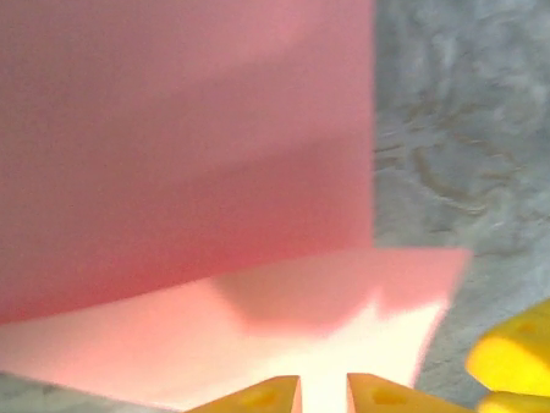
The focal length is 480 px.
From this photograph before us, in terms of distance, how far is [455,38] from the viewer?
12.6cm

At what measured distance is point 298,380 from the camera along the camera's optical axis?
0.086 m

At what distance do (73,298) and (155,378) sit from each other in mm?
27

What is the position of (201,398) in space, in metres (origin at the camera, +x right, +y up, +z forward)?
(-0.017, -0.044, 0.110)

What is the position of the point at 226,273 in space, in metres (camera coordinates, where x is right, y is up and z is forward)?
(-0.010, -0.014, 0.103)

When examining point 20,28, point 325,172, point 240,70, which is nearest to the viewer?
point 20,28

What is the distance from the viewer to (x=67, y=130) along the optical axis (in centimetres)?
7.7

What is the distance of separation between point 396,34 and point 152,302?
0.081 meters

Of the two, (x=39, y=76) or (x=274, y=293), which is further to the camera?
(x=274, y=293)

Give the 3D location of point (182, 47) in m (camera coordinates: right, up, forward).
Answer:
(-0.015, 0.027, 0.083)

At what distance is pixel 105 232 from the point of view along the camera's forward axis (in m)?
0.085

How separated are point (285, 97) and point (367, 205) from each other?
1.60 inches

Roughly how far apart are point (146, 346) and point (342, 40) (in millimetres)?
75

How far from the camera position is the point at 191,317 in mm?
101

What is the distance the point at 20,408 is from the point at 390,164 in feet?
0.316

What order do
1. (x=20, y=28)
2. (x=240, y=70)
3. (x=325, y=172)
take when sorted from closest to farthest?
(x=20, y=28) < (x=240, y=70) < (x=325, y=172)

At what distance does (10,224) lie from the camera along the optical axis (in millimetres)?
76

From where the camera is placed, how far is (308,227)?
0.114 m

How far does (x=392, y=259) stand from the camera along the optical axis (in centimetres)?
13.9

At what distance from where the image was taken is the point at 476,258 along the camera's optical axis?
17.1 cm

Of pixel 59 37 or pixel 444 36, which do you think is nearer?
pixel 59 37

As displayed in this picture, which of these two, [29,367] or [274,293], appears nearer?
[29,367]

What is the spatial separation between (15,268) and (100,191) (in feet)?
0.057
